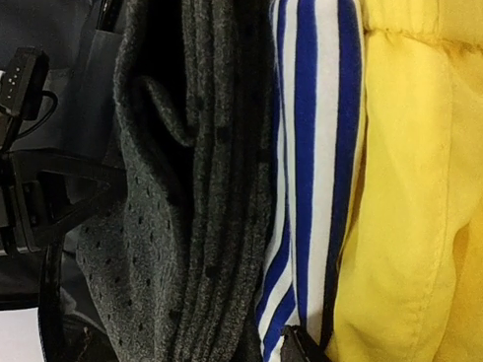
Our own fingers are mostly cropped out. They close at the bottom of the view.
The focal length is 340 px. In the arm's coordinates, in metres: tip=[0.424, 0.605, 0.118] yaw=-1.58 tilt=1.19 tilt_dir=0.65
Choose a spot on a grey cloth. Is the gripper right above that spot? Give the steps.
Grey cloth: pixel (179, 324)
Spot straight below the gripper: (191, 349)
Error right in the picture: about -0.005 m
Error up in the picture: about 0.008 m
Picture right, in the arm's axes = (cos(yaw), sin(yaw)) = (cos(-1.58), sin(-1.58)) = (-0.009, -1.000)
Picture up, in the arm's axes = (-sin(yaw), cos(yaw)) = (1.000, -0.009)
Move = error right * picture right + error up * picture up = -0.005 * (-0.009, -1.000) + 0.008 * (1.000, -0.009) = (0.008, 0.005) m
Target = tip + move = (0.424, 0.605) + (0.008, 0.005) = (0.432, 0.610) m
Distance to move = sqrt(0.008^2 + 0.005^2) = 0.009 m
Lined up (within 0.02 m)? 0.009 < 0.02, so yes
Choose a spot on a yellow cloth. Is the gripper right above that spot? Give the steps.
Yellow cloth: pixel (425, 338)
Spot straight below the gripper: (191, 349)
Error right in the picture: about 0.061 m
Error up in the picture: about 0.001 m
Picture right, in the arm's axes = (cos(yaw), sin(yaw)) = (cos(-1.58), sin(-1.58)) = (-0.009, -1.000)
Picture up, in the arm's axes = (-sin(yaw), cos(yaw)) = (1.000, -0.009)
Move = error right * picture right + error up * picture up = 0.061 * (-0.009, -1.000) + 0.001 * (1.000, -0.009) = (0.000, -0.061) m
Target = tip + move = (0.424, 0.605) + (0.000, -0.061) = (0.424, 0.544) m
Distance to move = sqrt(0.000^2 + (-0.061)^2) = 0.061 m
Lined up (within 0.02 m)? 0.061 >= 0.02, so no
